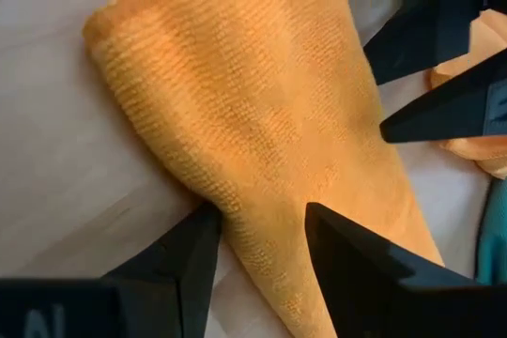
(1) Distance from the end of the fingers to the turquoise towel located at (x=503, y=236), please. Give it in mm. No need to be exact.
Solution: 299 mm
(2) Are my fingertips within 300 mm of the orange cloth located at (x=497, y=151)? Answer yes or no.
Solution: yes
